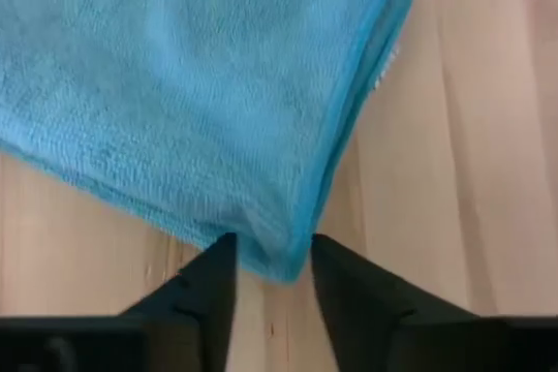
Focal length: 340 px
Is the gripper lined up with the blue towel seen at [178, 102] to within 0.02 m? no
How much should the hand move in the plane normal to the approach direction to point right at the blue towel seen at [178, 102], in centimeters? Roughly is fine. left 3 cm, up 4 cm
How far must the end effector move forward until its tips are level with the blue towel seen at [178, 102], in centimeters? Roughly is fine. 3 cm
